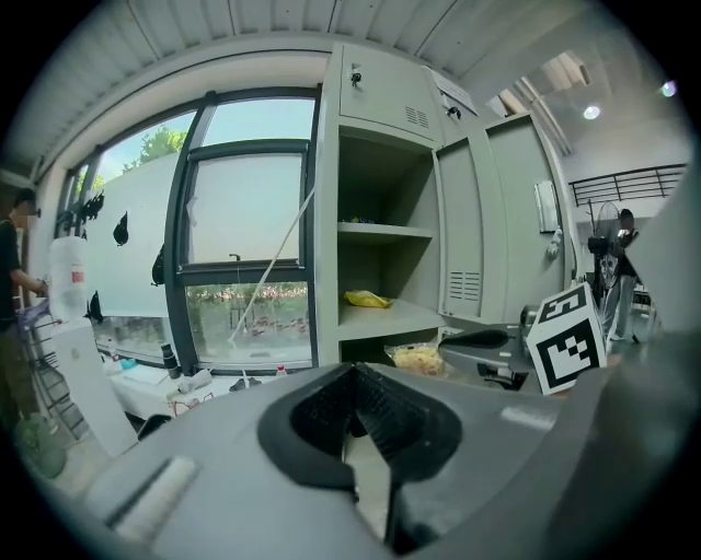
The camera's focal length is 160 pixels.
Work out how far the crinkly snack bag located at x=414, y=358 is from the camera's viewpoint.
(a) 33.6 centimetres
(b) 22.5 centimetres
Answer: (b) 22.5 centimetres
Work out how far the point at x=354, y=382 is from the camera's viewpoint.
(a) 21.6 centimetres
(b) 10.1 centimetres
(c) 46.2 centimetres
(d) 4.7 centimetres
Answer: (b) 10.1 centimetres
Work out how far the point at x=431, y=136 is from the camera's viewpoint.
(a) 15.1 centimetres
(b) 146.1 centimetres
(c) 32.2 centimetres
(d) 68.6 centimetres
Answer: (c) 32.2 centimetres
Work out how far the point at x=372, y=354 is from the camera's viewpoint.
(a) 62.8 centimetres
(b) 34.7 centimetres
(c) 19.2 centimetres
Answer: (a) 62.8 centimetres
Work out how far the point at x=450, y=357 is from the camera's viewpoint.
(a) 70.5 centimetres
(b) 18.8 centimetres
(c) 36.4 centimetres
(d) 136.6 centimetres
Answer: (b) 18.8 centimetres
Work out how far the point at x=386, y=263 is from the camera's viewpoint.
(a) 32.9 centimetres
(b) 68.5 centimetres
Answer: (b) 68.5 centimetres
